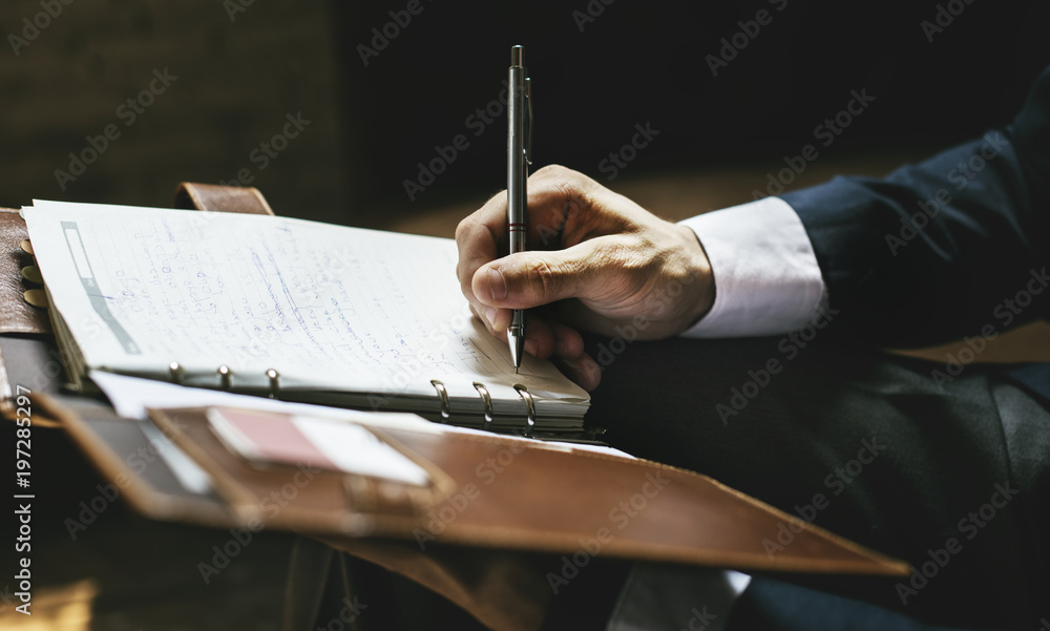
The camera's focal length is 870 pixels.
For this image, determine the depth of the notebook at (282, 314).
about 341 millimeters
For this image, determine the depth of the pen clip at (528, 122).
about 392 millimeters
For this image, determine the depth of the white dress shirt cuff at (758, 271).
about 434 millimeters
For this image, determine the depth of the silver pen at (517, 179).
about 377 millimeters
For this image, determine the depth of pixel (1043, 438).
about 398 millimeters
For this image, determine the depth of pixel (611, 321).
about 408 millimeters
